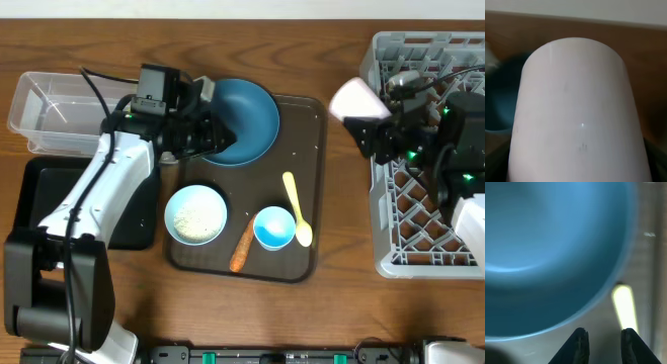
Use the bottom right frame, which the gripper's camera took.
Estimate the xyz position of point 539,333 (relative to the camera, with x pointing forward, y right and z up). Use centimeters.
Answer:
(15.7, -2.5, -4.4)

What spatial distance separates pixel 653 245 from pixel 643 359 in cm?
24.9

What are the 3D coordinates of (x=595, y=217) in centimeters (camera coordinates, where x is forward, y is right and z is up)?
(21.0, 2.1, 5.7)

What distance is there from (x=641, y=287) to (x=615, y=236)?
114 millimetres

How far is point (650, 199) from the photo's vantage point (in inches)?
10.78

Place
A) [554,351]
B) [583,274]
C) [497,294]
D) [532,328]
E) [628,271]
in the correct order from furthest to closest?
[628,271], [554,351], [583,274], [497,294], [532,328]

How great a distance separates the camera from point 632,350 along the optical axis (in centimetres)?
7.3

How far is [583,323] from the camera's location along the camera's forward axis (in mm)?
241

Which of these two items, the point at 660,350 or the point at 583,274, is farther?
the point at 660,350

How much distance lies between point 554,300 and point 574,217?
87 millimetres

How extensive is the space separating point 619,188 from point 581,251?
7.1 cm

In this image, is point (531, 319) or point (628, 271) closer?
point (531, 319)

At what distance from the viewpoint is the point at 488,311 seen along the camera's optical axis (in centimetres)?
16.1

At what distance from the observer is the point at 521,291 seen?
0.191 m

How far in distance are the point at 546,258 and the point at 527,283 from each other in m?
0.030

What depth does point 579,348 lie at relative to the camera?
0.258 feet

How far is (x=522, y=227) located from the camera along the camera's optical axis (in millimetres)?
194

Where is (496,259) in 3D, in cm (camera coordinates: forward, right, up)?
(18.6, -6.6, 1.2)

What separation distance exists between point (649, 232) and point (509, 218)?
18.4 centimetres

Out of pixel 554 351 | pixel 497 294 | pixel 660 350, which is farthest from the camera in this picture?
pixel 660 350

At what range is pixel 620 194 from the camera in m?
0.193

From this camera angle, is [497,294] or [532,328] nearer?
[532,328]

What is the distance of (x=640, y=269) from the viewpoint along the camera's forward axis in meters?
0.279
